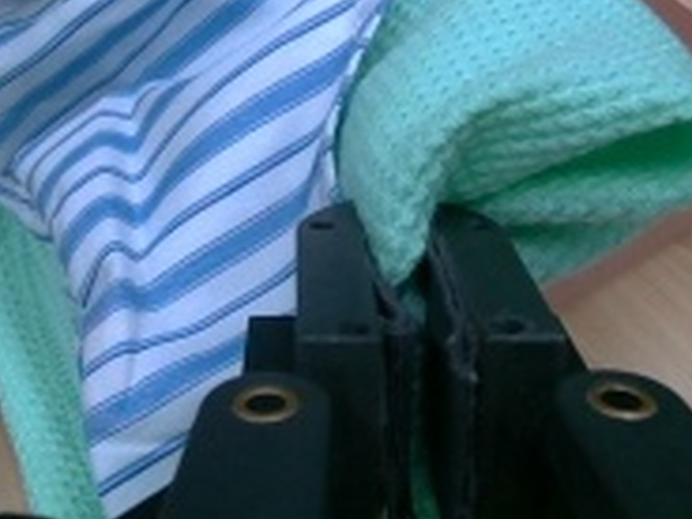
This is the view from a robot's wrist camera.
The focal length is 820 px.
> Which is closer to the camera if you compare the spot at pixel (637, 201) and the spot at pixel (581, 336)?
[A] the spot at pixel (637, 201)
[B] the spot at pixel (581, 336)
A
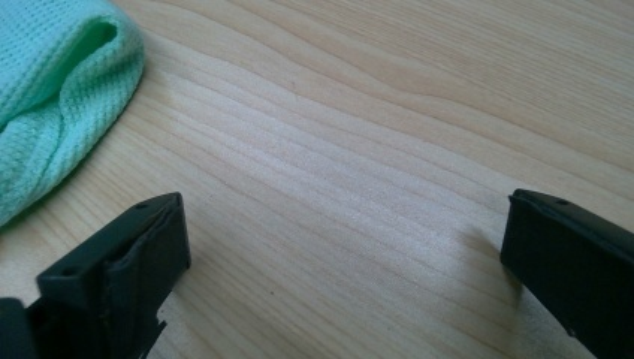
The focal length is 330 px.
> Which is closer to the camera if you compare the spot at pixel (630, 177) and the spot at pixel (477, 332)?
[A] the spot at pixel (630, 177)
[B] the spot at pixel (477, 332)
B
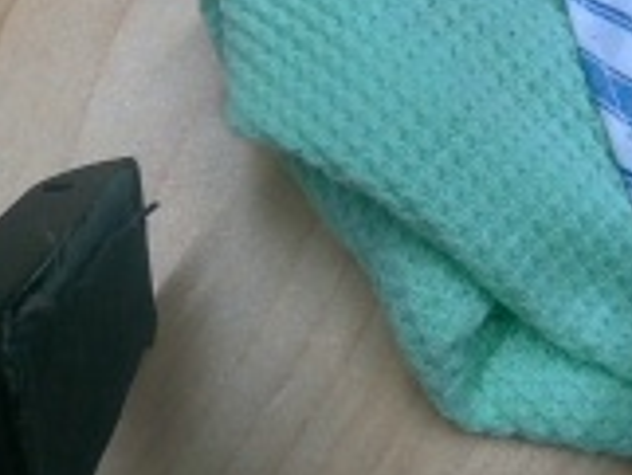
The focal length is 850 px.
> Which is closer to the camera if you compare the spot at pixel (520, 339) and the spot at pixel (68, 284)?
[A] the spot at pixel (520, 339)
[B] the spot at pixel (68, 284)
B
